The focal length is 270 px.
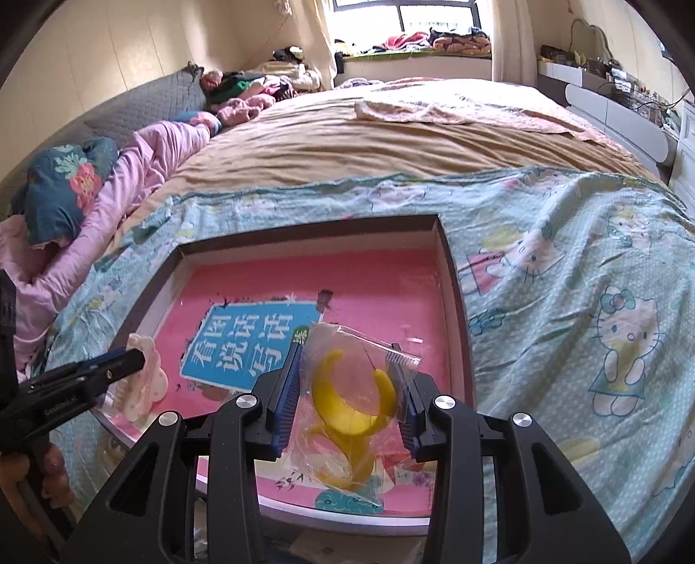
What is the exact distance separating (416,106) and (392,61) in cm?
203.0

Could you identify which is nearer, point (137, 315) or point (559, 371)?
point (559, 371)

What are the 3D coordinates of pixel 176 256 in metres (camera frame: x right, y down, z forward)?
(-0.210, -0.032, 0.279)

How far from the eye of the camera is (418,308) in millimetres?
197

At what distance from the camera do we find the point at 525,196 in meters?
0.26

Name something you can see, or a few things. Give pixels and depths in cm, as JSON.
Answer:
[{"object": "yellow crescent hair clip", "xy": [343, 412], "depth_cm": 10.1}, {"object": "book", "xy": [360, 286], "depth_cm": 22.4}, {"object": "cream clip", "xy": [145, 382], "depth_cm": 16.2}]

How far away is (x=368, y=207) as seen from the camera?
30.2 cm

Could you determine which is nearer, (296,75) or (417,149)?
(417,149)

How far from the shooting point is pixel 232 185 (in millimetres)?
485

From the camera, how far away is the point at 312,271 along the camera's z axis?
9.78 inches

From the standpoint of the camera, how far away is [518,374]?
0.14 meters

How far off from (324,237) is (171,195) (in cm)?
59.1

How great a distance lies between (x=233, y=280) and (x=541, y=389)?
0.952 feet

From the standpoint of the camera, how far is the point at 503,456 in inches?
2.24

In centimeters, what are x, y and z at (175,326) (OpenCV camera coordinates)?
(-18.0, 4.7, 23.5)

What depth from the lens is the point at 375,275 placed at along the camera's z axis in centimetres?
22.9

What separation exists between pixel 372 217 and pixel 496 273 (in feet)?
0.39

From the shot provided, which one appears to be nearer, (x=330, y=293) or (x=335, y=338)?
(x=335, y=338)
